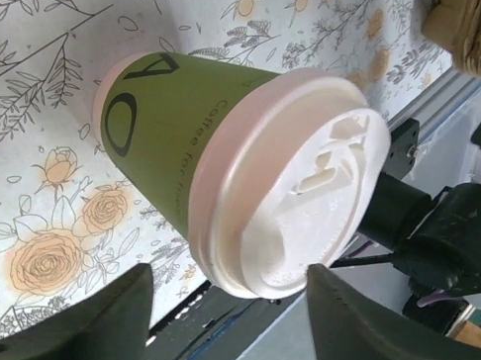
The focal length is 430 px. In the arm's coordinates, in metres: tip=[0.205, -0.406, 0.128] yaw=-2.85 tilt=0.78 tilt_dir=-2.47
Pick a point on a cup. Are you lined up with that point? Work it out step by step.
Cup: pixel (248, 146)
Going straight down, the gripper lands at: (231, 266)
Gap right in the image ≈ 0.006 m
Gap up in the image ≈ 0.044 m
Image right, in the arm's axes = (cos(yaw), sin(yaw)) = (cos(-2.85), sin(-2.85)) = (-0.958, -0.287)
Image up, in the arm's axes = (-sin(yaw), cos(yaw)) = (0.287, -0.958)
Move = gap right × image right + gap up × image up = 0.006 × (-0.958, -0.287) + 0.044 × (0.287, -0.958) = (0.007, -0.044) m
Goal = tip + move = (0.205, -0.406) + (0.007, -0.044) = (0.212, -0.450) m
Length of the move = √(0.007² + (-0.044)²) = 0.045 m
Lined up (within 0.02 m)? 0.045 ≥ 0.02, so no
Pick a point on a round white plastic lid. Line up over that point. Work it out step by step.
Round white plastic lid: pixel (298, 148)
Going straight down, the gripper lands at: (231, 266)
Gap right in the image ≈ 0.016 m
Gap up in the image ≈ 0.044 m
Image right, in the arm's axes = (cos(yaw), sin(yaw)) = (cos(-2.85), sin(-2.85)) = (-0.958, -0.287)
Image up, in the arm's axes = (-sin(yaw), cos(yaw)) = (0.287, -0.958)
Move = gap right × image right + gap up × image up = 0.016 × (-0.958, -0.287) + 0.044 × (0.287, -0.958) = (-0.003, -0.047) m
Goal = tip + move = (0.205, -0.406) + (-0.003, -0.047) = (0.202, -0.453) m
Length of the move = √((-0.003)² + (-0.047)²) = 0.047 m
Lined up to begin with (within 0.02 m)? 0.047 ≥ 0.02, so no
